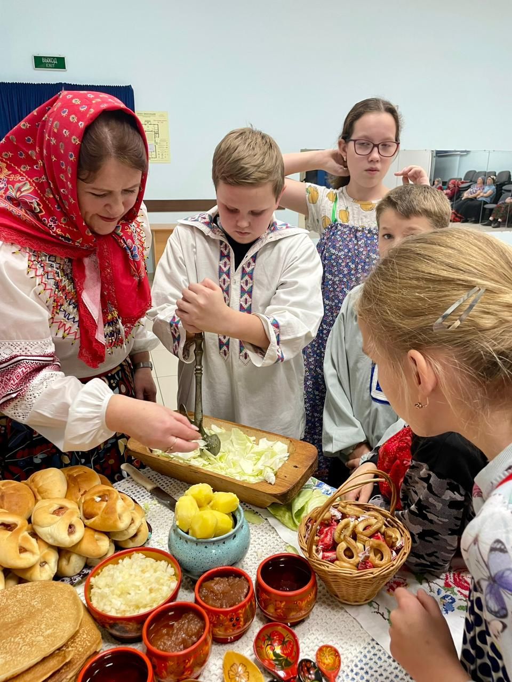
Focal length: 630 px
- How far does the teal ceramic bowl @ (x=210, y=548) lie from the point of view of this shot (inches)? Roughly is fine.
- 37 inches
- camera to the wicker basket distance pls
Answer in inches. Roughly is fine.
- 34 inches
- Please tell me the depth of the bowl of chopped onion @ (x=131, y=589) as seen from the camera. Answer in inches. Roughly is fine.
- 35 inches
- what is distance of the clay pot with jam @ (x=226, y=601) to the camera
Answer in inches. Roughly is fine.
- 35 inches
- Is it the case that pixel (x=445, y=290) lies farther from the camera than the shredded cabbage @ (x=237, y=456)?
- No
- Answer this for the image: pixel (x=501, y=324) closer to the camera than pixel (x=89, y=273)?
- Yes
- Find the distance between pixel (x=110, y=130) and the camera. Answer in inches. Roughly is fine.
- 42 inches
